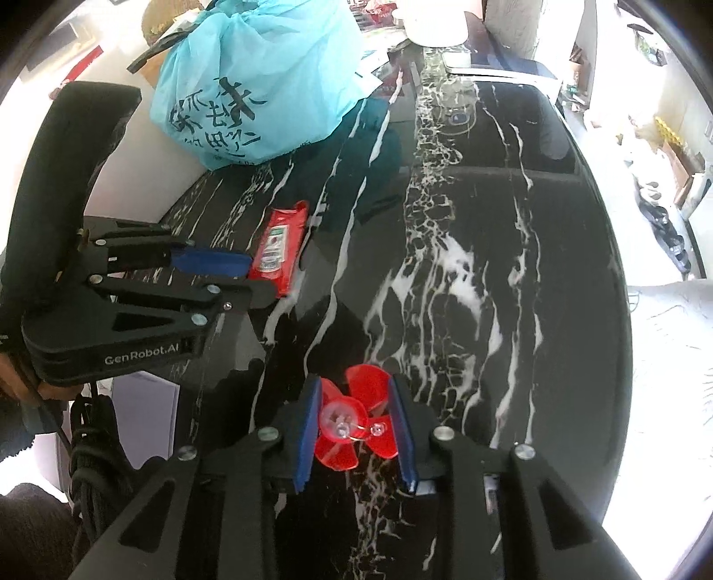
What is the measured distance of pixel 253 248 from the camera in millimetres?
203

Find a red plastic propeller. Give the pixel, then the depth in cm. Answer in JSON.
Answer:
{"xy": [357, 420], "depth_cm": 10.6}

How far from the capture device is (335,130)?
0.231 m

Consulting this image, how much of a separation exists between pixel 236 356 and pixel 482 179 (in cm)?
21.1

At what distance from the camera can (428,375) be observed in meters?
0.134

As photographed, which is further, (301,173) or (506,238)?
(301,173)

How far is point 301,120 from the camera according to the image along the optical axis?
197 millimetres

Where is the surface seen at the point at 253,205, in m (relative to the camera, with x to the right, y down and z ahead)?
(-0.093, -0.091, 0.225)

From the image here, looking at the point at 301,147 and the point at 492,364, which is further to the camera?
the point at 301,147

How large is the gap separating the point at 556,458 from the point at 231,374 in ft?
0.672

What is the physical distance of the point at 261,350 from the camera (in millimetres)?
168

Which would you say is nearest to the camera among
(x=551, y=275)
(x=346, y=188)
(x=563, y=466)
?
(x=563, y=466)

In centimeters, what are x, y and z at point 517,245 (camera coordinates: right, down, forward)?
(9.7, -3.7, 14.1)

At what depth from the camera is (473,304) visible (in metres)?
0.139

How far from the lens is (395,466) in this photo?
120 mm

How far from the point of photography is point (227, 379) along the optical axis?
169 millimetres

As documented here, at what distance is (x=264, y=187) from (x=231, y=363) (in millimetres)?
162

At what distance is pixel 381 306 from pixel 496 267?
0.071m
